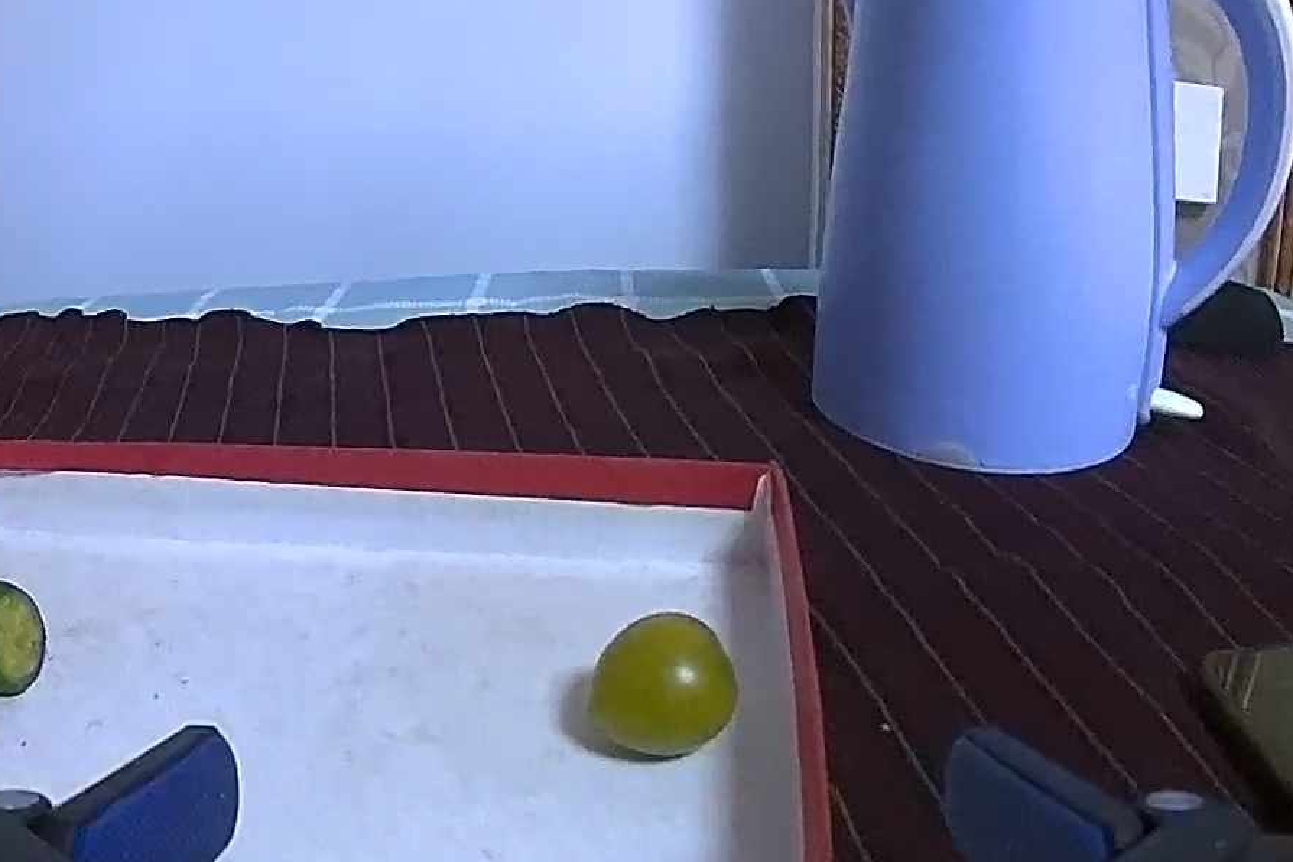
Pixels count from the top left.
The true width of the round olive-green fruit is 0.035 m.
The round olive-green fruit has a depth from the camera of 0.244 m.
